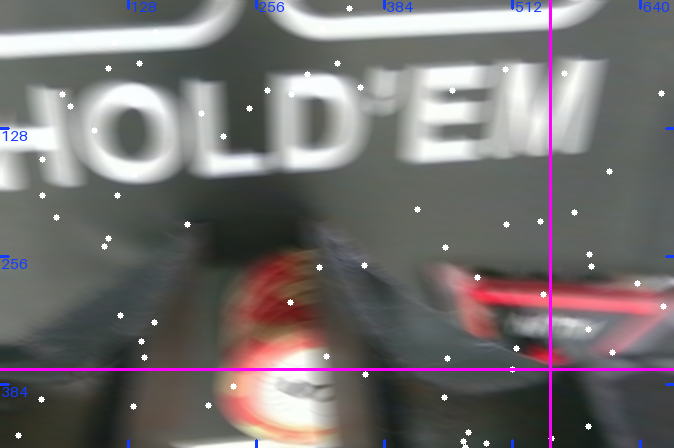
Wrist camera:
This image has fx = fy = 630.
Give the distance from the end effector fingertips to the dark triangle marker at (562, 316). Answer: ~8.5 cm
